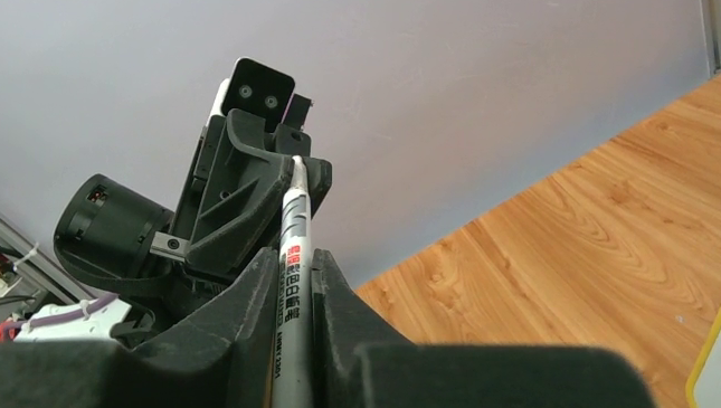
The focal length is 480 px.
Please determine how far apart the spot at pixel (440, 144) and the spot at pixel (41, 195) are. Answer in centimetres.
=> approx. 57 cm
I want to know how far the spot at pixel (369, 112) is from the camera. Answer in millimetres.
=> approx. 680 mm
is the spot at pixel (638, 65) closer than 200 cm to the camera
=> yes
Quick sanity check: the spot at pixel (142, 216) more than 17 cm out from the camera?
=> yes
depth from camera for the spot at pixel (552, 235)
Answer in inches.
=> approx. 26 in
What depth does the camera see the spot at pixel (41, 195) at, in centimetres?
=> approx. 61 cm
